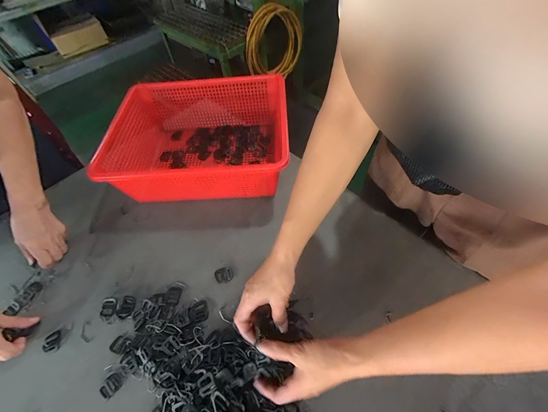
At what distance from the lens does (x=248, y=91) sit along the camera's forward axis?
25.37 inches

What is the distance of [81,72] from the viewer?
207.5 centimetres

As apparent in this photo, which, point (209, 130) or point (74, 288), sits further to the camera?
point (209, 130)

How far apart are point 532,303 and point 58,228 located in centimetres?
70.6

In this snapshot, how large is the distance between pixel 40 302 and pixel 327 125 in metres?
0.583

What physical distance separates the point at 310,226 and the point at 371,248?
0.200m

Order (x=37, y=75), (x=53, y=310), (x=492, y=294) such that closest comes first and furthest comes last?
1. (x=492, y=294)
2. (x=53, y=310)
3. (x=37, y=75)

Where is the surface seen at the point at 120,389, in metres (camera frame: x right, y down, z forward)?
(-0.231, 0.276, 0.390)

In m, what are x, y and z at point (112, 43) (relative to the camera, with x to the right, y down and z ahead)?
(-1.402, -1.406, 2.234)

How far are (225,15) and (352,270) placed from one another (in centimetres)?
225.4

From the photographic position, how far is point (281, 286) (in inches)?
13.67

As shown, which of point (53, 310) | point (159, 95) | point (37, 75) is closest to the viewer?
point (53, 310)

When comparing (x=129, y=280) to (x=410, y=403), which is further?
(x=129, y=280)

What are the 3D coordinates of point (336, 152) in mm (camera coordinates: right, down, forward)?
(79, -67, 328)

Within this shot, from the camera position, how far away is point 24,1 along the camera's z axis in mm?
1580

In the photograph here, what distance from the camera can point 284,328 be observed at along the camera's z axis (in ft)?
1.191

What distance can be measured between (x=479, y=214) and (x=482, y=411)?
27.2cm

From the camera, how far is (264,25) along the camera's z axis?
1.238 m

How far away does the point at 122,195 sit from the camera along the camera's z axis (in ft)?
1.932

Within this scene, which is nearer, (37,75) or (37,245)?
(37,245)

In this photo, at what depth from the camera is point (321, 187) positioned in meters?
0.338

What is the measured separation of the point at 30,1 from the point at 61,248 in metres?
2.090

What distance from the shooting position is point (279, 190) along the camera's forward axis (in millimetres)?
569
